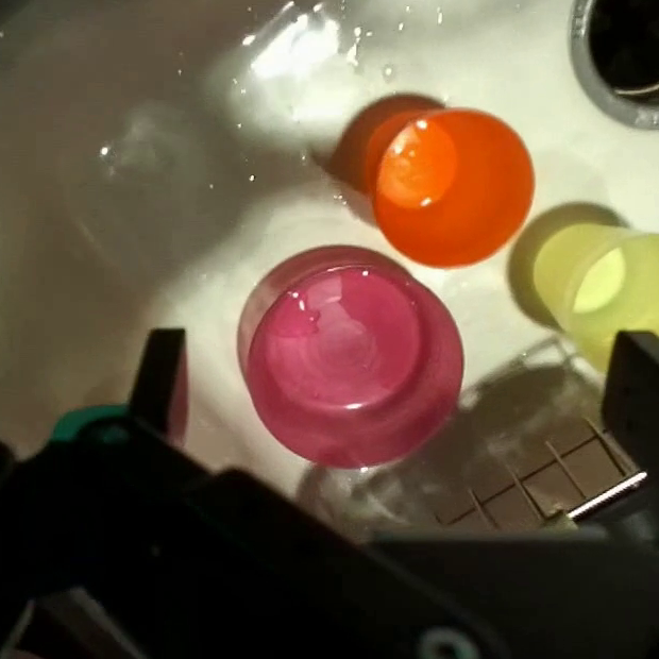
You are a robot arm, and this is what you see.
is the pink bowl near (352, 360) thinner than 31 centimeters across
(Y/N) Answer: Y
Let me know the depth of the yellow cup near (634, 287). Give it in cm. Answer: 43.4 centimeters.
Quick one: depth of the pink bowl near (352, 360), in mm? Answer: Depth: 469 millimeters.
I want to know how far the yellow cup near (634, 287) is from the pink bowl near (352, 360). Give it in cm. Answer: ~16.2 centimeters
